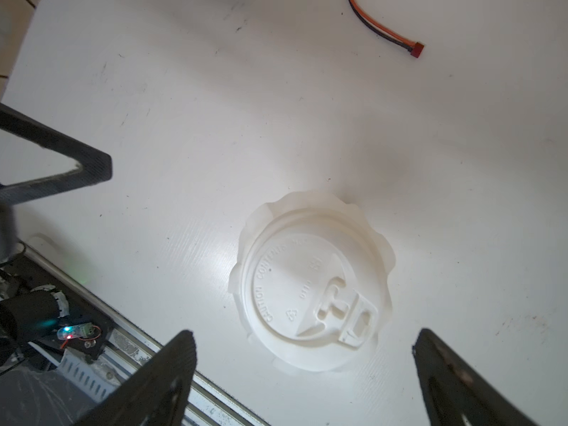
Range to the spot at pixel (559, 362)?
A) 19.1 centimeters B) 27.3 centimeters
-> B) 27.3 centimeters
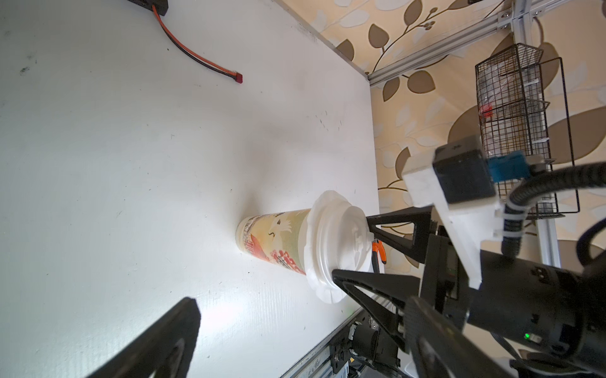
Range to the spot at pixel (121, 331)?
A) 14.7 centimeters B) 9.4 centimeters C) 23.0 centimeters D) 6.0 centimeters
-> C) 23.0 centimeters
